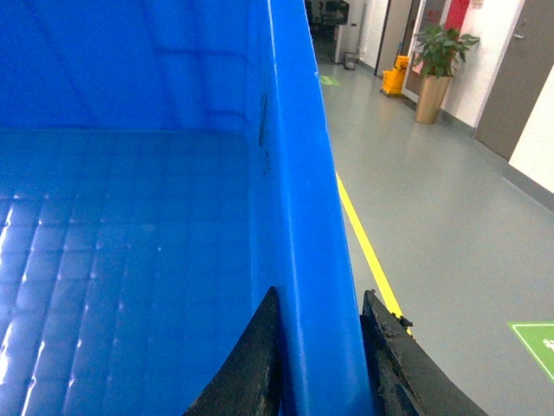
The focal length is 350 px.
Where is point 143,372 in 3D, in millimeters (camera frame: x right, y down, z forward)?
(-80, 90, 201)

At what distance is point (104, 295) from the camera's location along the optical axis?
0.220 metres

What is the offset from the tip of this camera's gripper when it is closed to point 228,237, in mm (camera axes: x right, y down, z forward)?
(-46, -8, 142)

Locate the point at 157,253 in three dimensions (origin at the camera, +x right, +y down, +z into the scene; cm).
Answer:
(-8.4, 2.5, 23.5)

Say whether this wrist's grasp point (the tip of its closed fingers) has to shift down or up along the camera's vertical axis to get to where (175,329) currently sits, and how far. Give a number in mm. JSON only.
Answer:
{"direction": "down", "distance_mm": 47}

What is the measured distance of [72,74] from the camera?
0.768 feet

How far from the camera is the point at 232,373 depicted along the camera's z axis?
68 mm

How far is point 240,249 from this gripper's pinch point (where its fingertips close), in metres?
0.143

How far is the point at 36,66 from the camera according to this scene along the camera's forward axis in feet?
0.770

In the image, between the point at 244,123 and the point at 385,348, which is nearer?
the point at 385,348

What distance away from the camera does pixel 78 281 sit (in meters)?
0.225

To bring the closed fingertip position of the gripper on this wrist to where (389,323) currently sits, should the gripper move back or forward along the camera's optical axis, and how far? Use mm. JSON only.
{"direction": "back", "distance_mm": 23}

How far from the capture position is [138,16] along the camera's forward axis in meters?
0.219

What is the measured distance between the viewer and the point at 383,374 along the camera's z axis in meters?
0.070

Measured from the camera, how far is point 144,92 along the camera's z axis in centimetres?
24.2

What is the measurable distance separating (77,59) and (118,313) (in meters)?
0.167

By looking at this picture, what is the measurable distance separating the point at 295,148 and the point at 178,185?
18.3 cm

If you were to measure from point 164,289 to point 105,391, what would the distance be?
0.209 feet

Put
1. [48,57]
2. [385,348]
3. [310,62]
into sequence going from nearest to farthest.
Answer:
[385,348] < [310,62] < [48,57]

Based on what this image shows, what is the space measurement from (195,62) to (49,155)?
13.6 cm

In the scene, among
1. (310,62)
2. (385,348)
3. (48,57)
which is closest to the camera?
(385,348)

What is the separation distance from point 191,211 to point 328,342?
0.195 m

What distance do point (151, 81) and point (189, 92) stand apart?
25mm

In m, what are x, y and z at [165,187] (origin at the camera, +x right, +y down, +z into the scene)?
(-0.085, -0.021, 0.257)

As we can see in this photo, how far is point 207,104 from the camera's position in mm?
254

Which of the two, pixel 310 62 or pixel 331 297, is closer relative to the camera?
pixel 331 297
